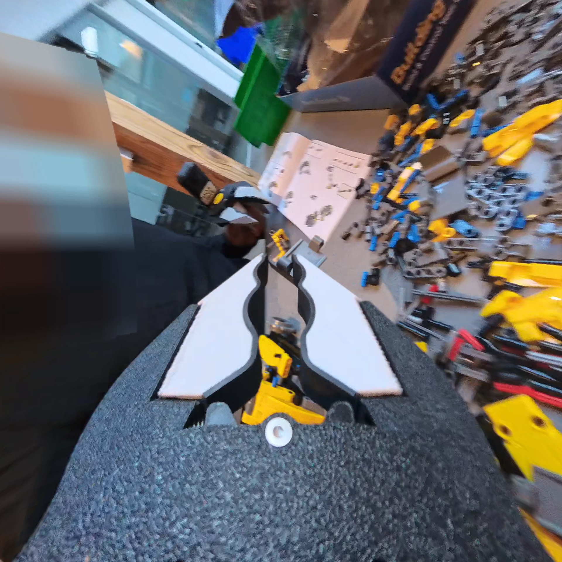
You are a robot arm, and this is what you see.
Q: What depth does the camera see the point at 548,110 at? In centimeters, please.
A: It's roughly 14.4 cm from the lens.
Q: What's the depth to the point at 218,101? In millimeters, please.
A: Around 4207 mm.
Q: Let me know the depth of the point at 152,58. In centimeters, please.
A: About 354.9 cm.
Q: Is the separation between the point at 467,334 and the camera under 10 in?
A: Yep.
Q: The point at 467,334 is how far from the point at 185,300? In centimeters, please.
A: approx 36.4 cm
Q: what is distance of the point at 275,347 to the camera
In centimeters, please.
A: The point at 275,347 sits about 28.3 cm away.
